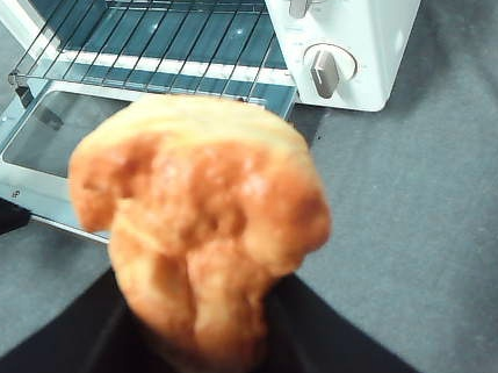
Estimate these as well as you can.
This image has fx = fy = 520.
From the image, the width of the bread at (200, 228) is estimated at 0.038m.
